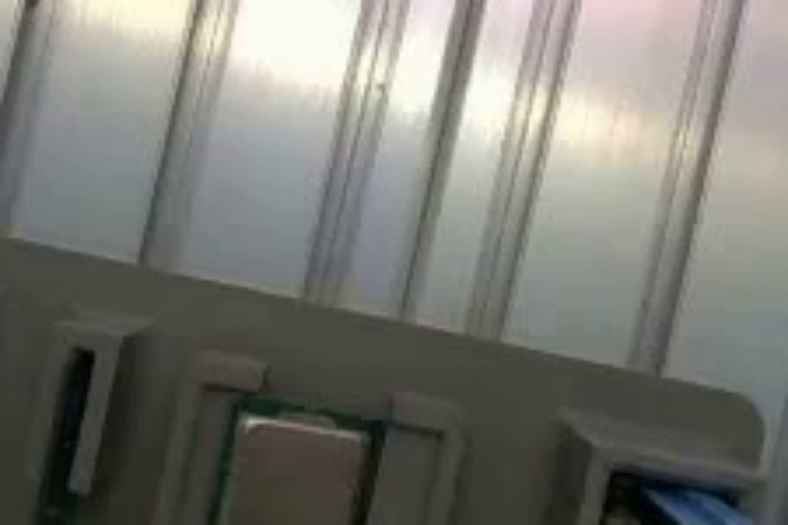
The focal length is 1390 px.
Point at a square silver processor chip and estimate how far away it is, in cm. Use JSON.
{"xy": [295, 470], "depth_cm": 31.3}
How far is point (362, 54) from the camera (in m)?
0.34
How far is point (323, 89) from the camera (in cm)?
33.1
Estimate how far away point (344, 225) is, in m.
0.33
